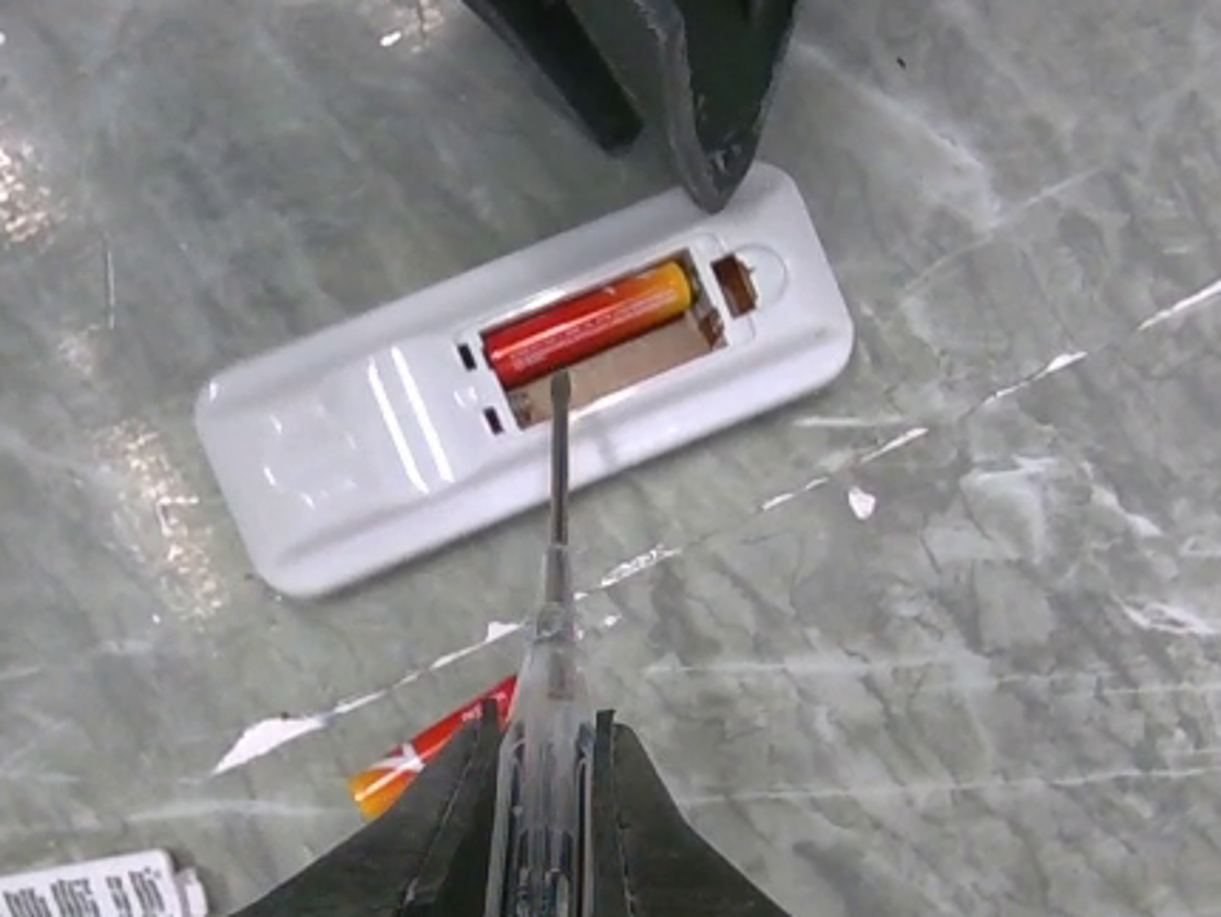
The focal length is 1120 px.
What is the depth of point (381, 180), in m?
0.238
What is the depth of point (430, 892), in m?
0.089
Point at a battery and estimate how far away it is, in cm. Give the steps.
Pixel: (626, 308)
Endpoints: (489, 365), (688, 281)
Apparent span = √((688 − 489)² + (365 − 281)²) = 216 px
Actual span ≈ 4.3 cm
Depth = focal length × actual span / apparent span = 1120 × 4.3 / 216 = 22.3 cm
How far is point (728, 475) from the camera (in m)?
0.245
